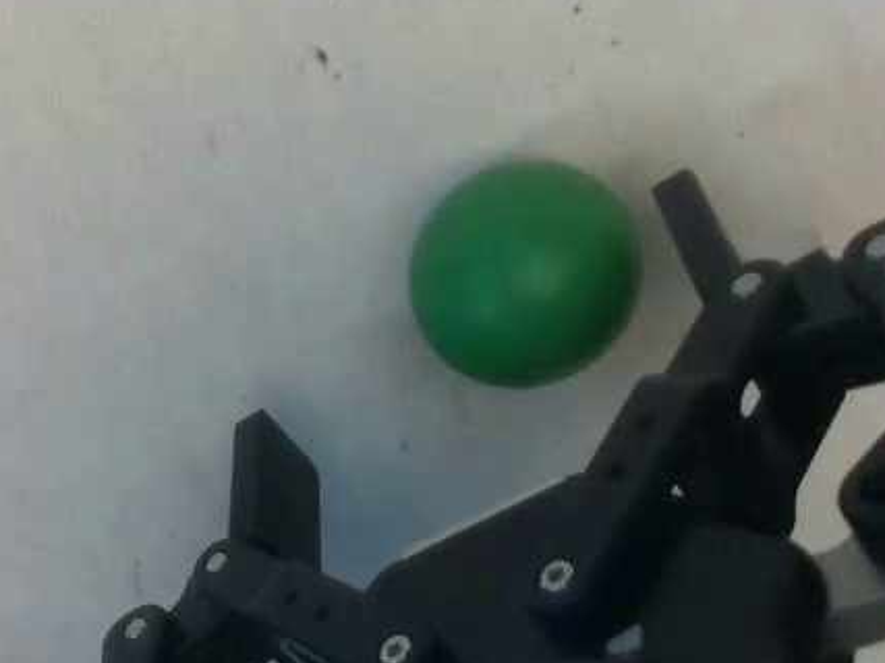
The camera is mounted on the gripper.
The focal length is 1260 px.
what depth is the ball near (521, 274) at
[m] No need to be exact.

Roughly 0.22 meters

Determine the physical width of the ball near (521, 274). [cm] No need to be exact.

Roughly 4 centimeters

